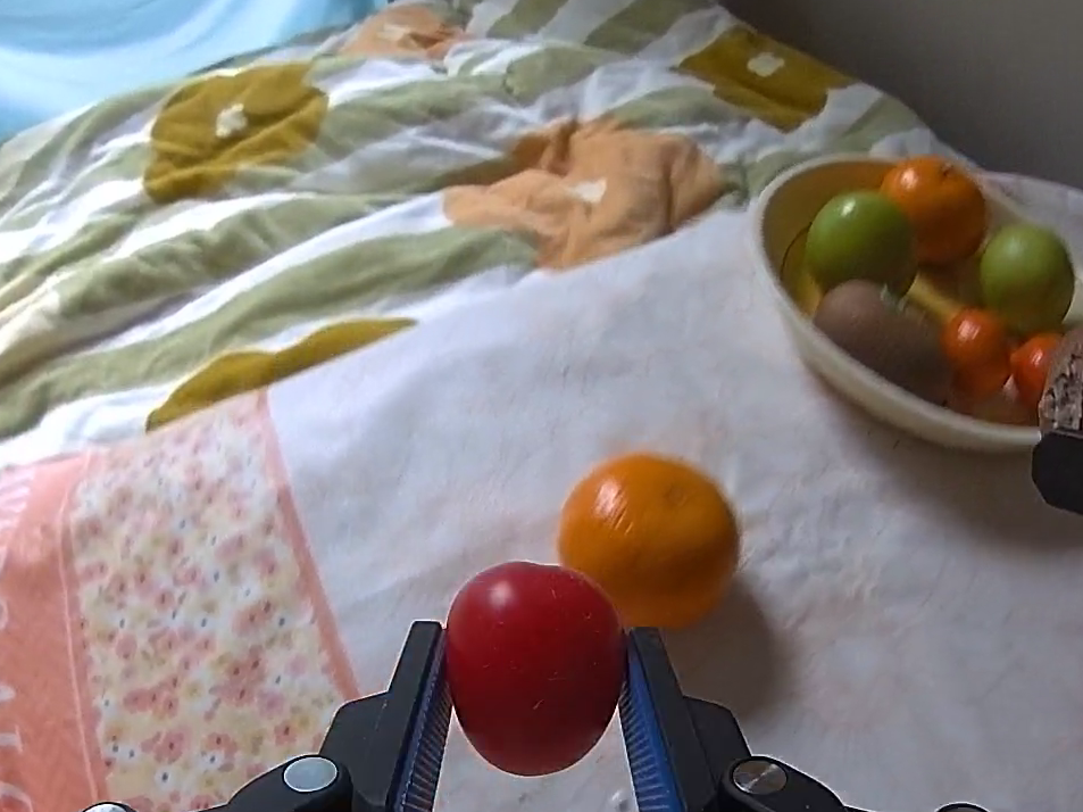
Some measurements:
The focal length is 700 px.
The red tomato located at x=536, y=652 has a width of 0.028 meters.
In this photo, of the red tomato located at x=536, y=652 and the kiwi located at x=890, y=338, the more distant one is the kiwi.
